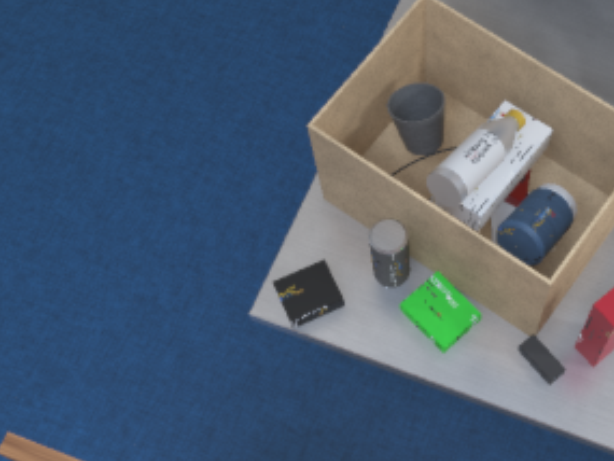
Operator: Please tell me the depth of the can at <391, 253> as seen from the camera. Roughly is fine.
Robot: Estimated at 1.4 m.
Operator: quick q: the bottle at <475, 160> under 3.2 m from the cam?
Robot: yes
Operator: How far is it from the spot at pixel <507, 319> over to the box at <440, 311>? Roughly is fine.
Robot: Estimated: 0.1 m.
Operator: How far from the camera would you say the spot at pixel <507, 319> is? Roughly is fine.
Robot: The depth is 1.4 m.
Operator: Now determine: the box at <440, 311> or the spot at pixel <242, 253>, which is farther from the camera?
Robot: The farther one is the spot at pixel <242, 253>.
